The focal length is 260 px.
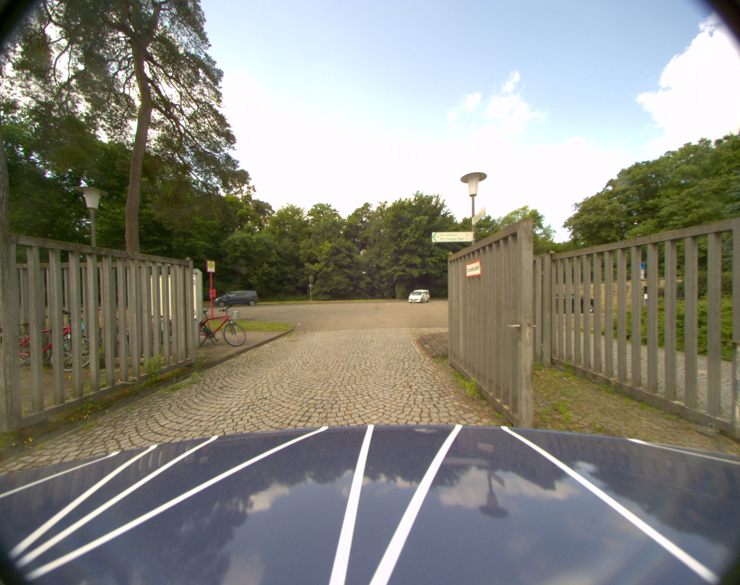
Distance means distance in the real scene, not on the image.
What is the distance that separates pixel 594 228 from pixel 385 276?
110ft

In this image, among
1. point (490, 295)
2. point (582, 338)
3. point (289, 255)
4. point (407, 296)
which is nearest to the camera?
point (490, 295)

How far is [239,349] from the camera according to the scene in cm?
753

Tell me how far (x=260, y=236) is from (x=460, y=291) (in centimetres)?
3965

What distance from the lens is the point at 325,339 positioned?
9.91 meters

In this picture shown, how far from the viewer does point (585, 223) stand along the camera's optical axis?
137ft

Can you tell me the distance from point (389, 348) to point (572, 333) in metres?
4.37

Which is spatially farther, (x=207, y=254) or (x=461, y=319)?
(x=207, y=254)

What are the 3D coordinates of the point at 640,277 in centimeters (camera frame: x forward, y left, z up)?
(340, -352, 23)

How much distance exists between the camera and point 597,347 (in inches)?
158

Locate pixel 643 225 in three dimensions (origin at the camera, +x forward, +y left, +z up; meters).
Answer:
(33.58, -35.22, 9.04)

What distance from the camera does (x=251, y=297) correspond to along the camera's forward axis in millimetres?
31473

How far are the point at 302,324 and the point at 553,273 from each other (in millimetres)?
12516

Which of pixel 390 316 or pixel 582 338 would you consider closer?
pixel 582 338

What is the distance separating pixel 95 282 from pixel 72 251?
1385 inches

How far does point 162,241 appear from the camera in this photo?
30.1m

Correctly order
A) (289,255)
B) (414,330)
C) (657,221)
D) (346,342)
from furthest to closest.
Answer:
1. (289,255)
2. (657,221)
3. (414,330)
4. (346,342)

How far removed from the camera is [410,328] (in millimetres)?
11963

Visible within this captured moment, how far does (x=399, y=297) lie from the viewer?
45.9 m

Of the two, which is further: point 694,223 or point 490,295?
point 694,223

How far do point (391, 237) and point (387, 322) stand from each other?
108 ft

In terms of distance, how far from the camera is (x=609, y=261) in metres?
3.76

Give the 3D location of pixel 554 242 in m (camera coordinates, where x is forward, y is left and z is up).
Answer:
(69.39, -48.97, 14.08)
